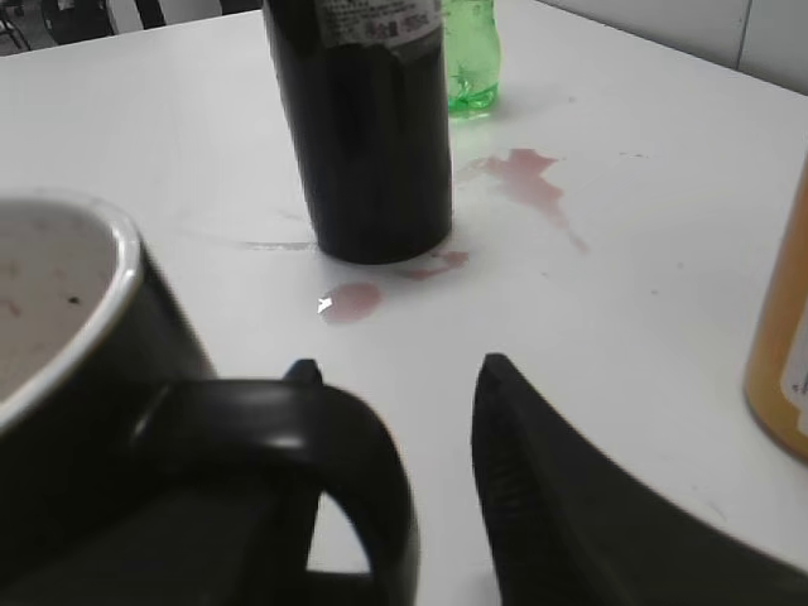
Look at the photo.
To touch the green bottle, the robot must shift its gripper 4.3cm right, 4.7cm up and 25.1cm forward.
On the wrist cam picture, the red wine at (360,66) is away from where the fingers aim, vertically, by 5.4cm up.
Lining my fingers up with the red wine takes a sideways move of 1.0cm left.
Measured sideways from the fingers, the position of the mug at (121,423) is 3.4cm left.
Ignoring sideways offset, the red wine is ahead of the fingertips along the approach axis by 9.8cm.
